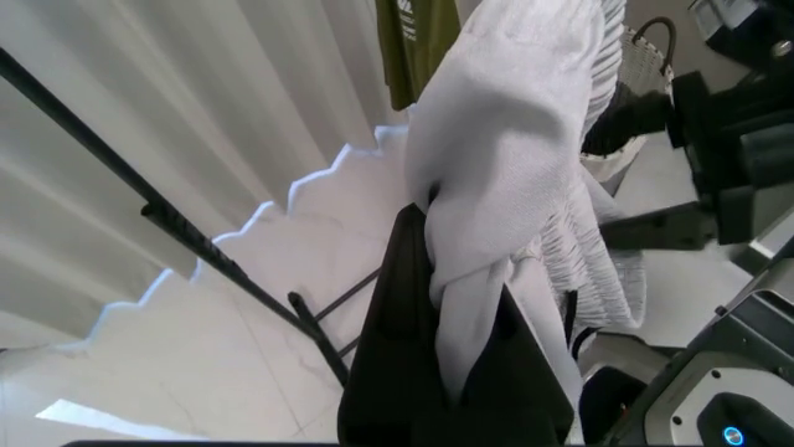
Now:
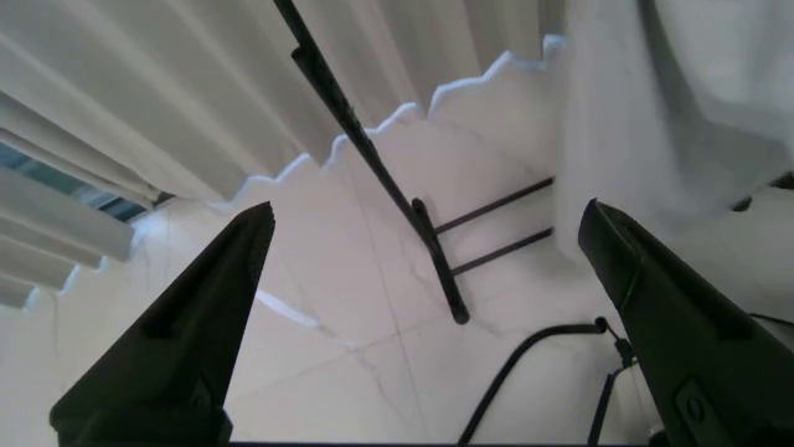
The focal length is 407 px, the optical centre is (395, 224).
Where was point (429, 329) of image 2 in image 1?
[329, 416]
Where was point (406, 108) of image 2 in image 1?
[265, 207]
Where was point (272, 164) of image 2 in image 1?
[132, 288]
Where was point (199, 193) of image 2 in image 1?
[43, 339]
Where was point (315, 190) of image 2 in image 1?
[186, 305]
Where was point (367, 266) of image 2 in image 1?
[256, 370]
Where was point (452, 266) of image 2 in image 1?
[338, 348]
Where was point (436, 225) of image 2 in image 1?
[315, 313]
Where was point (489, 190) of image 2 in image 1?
[356, 269]
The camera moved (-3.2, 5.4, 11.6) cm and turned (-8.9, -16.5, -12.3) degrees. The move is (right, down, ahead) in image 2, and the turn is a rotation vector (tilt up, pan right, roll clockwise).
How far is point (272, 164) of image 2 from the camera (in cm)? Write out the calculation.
In image 1: (132, 288)
Lens distortion: small
Corrected for the turn = (132, 288) rotated by (8.9, 16.5, 12.3) degrees = (275, 182)
Disparity in y = 182 - 164 = 18 px
Pixels from centre = 182 - 224 = -42 px
Depth = (focal length × move down - pixels from centre × move ahead) / disparity = (407 × 5.4 - (-42) × 11.6) / 18 = (2197.8 - (-487.2)) / 18 = 2685 / 18 = 149.2 cm
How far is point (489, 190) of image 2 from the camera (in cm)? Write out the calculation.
In image 1: (356, 269)
Lens distortion: small
Corrected for the turn = (356, 269) rotated by (8.9, 16.5, 12.3) degrees = (472, 209)
Disparity in y = 209 - 190 = 19 px
Pixels from centre = 209 - 224 = -15 px
Depth = (focal length × move down - pixels from centre × move ahead) / disparity = (407 × 5.4 - (-15) × 11.6) / 19 = (2197.8 - (-174)) / 19 = 2371.8 / 19 = 124.8 cm
